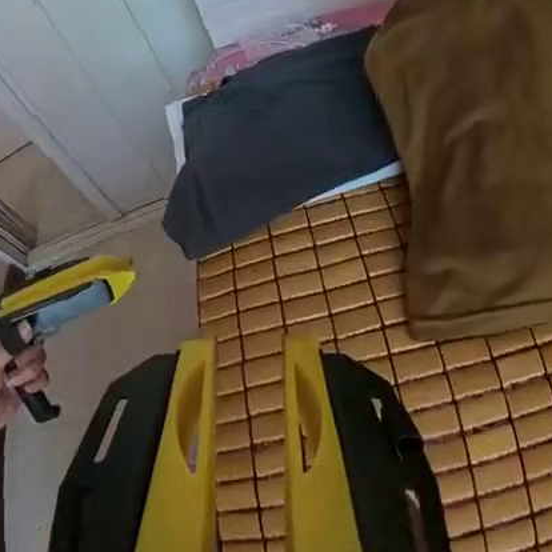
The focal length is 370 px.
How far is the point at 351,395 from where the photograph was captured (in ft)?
0.289

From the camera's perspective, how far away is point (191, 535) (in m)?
0.055

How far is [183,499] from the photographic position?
2.42 inches

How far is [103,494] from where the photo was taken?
60 millimetres

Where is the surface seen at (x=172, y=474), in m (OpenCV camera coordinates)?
(-0.021, 0.040, 0.066)

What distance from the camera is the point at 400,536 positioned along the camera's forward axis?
0.055 m

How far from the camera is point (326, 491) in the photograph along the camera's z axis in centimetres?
6.4

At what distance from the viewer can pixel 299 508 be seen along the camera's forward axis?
61mm

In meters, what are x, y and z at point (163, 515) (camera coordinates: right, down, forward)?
(-0.021, 0.044, 0.058)

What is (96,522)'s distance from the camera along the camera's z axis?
54 mm

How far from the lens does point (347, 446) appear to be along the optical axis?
7.4 cm
